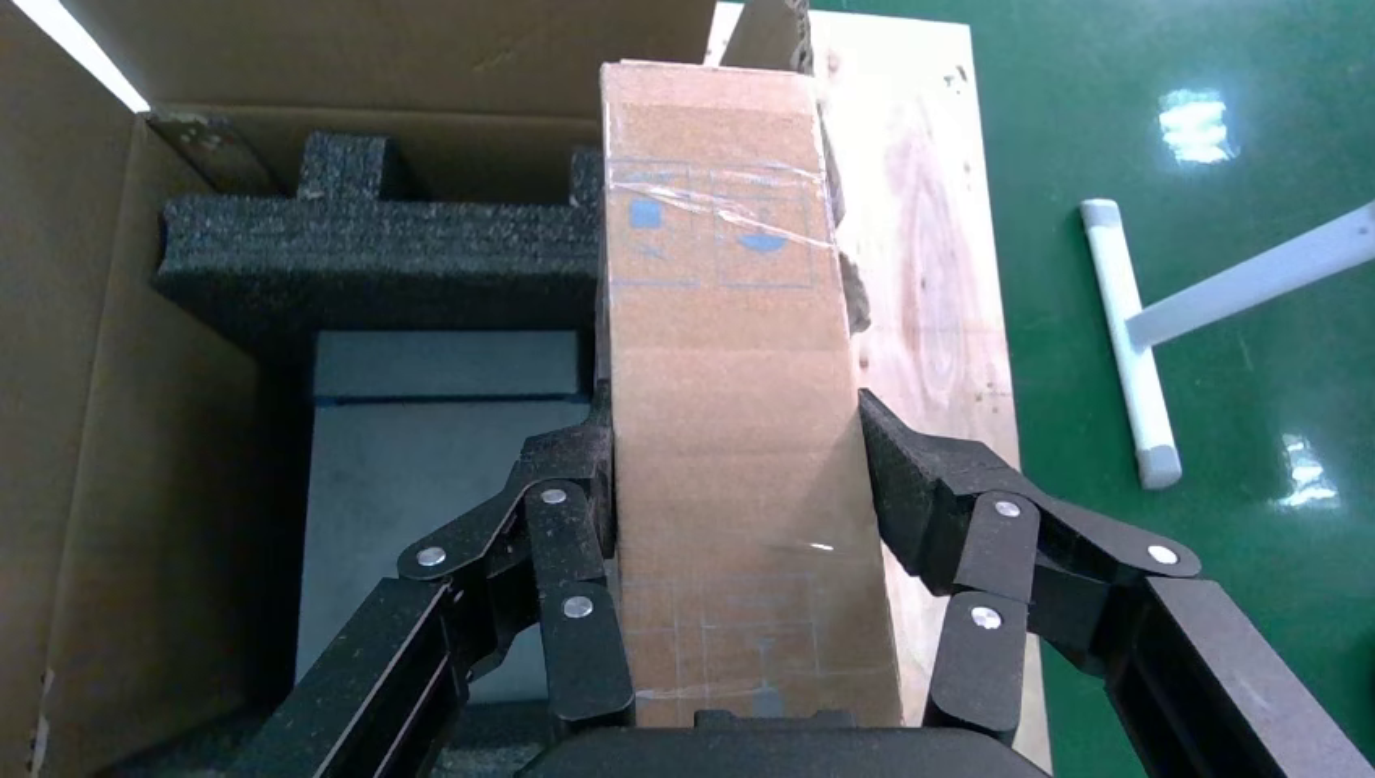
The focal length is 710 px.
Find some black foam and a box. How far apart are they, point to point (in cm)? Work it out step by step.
Black foam: pixel (336, 258), depth ≈ 35.4 cm
Box: pixel (154, 430), depth ≈ 35.5 cm
Offset across the image ≈ 12.8 cm
Depth offset = 35.5 − 35.4 = 0.1 cm
Distance = √(offset across the image² + depth offset²) = √(12.8² + 0.1²) = 12.8 cm
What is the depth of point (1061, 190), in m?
1.340
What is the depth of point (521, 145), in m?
0.406
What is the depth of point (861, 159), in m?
1.133
